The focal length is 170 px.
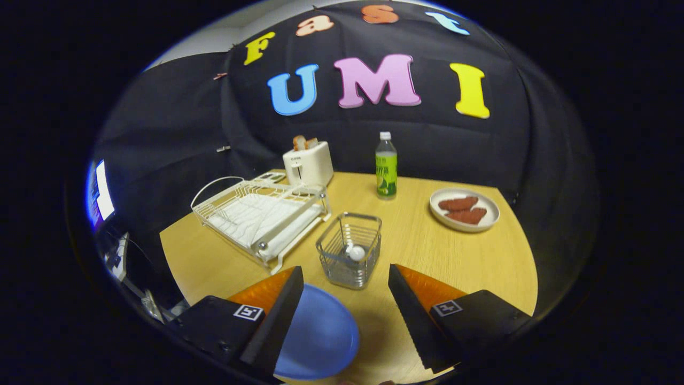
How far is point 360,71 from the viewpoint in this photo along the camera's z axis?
52.6 centimetres

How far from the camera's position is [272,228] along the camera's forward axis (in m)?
0.282

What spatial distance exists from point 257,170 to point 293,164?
0.656 m

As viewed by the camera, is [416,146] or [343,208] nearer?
[343,208]

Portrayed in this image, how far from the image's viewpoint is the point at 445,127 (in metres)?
0.546

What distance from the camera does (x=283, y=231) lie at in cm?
38.8

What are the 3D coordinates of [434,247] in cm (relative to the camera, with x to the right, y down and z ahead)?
(17.3, 10.7, 30.2)

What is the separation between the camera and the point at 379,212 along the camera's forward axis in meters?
0.445

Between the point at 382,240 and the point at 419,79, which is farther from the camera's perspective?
the point at 419,79

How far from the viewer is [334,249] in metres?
0.306

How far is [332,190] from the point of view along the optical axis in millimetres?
606

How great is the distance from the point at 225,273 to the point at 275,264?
13.3 centimetres

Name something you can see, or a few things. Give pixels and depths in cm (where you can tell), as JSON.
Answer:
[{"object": "white toaster", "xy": [309, 163], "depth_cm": 51.7}, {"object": "white wire dish rack", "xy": [261, 216]}, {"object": "pale round dish", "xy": [464, 209], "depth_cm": 37.1}, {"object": "round blue plastic plate", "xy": [320, 334]}, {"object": "green-labelled clear bottle", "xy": [386, 169]}, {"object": "small square wire basket", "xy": [350, 256]}]

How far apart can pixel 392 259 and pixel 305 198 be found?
1.241 ft

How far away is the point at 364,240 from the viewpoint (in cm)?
33.5

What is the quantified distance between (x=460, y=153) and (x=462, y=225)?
44.1 centimetres

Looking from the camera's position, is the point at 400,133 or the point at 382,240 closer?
the point at 382,240

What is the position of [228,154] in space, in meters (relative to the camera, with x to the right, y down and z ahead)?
(-0.796, -0.348, 0.956)
